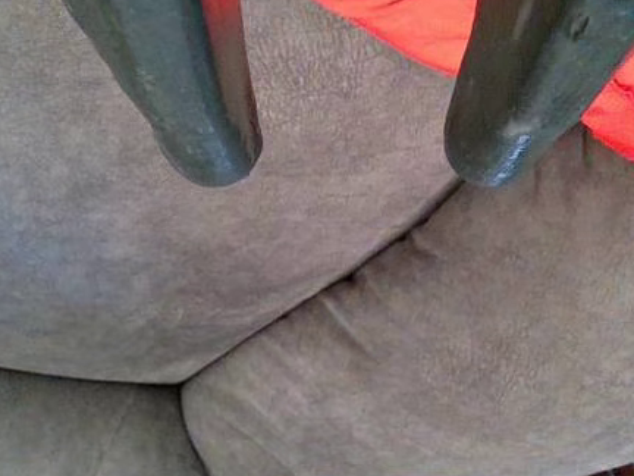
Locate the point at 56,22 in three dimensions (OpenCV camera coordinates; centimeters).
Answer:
(-11.8, -9.8, 26.2)

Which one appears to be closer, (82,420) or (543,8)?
(543,8)

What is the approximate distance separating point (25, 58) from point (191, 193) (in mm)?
116

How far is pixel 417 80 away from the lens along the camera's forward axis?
319mm

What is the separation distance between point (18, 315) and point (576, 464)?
1.445 ft

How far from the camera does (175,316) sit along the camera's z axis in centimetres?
48.2

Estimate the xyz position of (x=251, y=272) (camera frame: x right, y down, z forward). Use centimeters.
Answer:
(-4.7, 2.5, 43.3)

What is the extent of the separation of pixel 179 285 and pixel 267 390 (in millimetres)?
158

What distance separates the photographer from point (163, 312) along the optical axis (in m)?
0.47

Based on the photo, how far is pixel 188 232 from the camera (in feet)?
1.25

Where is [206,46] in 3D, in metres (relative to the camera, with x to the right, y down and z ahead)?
(-0.012, -0.021, 0.062)

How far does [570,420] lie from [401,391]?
117 mm

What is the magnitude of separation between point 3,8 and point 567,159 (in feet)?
0.98

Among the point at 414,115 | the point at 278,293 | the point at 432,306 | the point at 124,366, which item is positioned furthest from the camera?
the point at 124,366

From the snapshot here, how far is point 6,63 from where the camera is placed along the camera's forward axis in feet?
0.90

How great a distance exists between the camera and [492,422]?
1.350 feet

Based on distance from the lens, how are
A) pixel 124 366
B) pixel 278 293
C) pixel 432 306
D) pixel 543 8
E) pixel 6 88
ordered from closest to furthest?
pixel 543 8 → pixel 6 88 → pixel 432 306 → pixel 278 293 → pixel 124 366

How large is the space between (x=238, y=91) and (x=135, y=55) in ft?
0.06

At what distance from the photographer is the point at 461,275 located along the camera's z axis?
374 millimetres

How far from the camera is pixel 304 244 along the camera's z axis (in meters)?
0.41

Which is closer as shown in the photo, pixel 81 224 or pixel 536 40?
pixel 536 40

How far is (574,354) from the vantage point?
351mm
